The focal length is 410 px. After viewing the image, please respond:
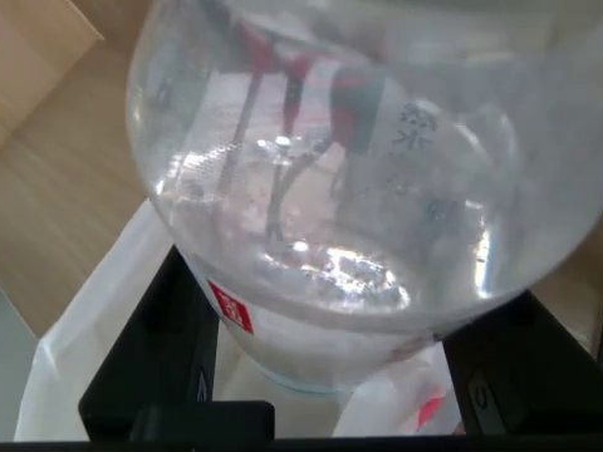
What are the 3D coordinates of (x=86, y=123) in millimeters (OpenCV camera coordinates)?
(-271, -129, 503)

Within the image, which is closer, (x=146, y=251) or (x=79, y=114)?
(x=146, y=251)

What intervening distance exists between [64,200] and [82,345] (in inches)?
10.74

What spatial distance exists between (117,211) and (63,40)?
31.6cm

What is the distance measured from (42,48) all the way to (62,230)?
0.949 feet

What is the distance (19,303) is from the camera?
0.376 meters

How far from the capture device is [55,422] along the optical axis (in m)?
0.216

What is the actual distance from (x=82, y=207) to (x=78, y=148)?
0.102 metres

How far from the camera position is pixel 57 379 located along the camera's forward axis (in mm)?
216

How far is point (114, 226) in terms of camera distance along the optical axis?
0.389m

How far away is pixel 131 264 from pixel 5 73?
463mm

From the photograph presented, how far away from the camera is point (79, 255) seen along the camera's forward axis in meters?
0.384

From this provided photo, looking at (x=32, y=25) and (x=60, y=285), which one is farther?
(x=32, y=25)

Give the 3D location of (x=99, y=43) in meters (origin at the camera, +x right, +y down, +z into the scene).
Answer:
(-0.287, -0.261, 0.568)

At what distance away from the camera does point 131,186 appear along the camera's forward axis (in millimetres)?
412

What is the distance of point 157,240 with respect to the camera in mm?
240

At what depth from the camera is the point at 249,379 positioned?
0.262m

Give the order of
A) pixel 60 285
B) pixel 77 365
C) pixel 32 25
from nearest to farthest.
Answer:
pixel 77 365, pixel 60 285, pixel 32 25

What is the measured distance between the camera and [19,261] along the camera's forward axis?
1.337 ft

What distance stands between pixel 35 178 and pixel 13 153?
0.091 m

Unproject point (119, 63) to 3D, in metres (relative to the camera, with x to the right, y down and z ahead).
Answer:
(-0.252, -0.226, 0.556)

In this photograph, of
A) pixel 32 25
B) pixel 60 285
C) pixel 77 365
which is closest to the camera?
pixel 77 365

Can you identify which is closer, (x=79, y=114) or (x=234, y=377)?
(x=234, y=377)
